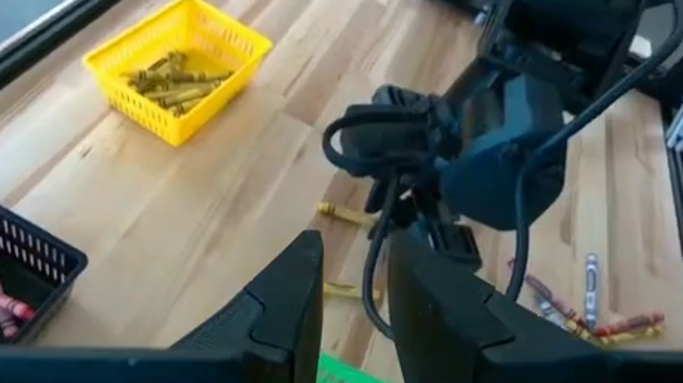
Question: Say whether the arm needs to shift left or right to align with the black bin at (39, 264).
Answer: left

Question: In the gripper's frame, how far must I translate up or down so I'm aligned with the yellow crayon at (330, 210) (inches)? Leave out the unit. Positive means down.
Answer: 5.4

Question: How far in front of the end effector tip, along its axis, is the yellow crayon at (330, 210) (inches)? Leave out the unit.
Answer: 12.8

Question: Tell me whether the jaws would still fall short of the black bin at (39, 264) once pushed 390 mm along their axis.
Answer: No

